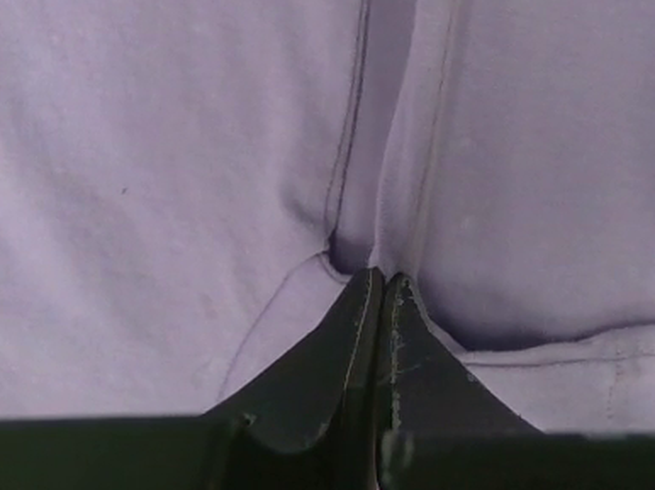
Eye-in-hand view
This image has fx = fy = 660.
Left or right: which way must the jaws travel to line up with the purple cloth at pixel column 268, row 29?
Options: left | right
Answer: left
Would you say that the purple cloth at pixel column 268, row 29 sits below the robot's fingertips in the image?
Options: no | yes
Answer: no
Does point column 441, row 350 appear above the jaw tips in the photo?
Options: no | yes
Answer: no
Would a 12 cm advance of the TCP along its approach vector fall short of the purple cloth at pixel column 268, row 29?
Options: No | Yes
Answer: No
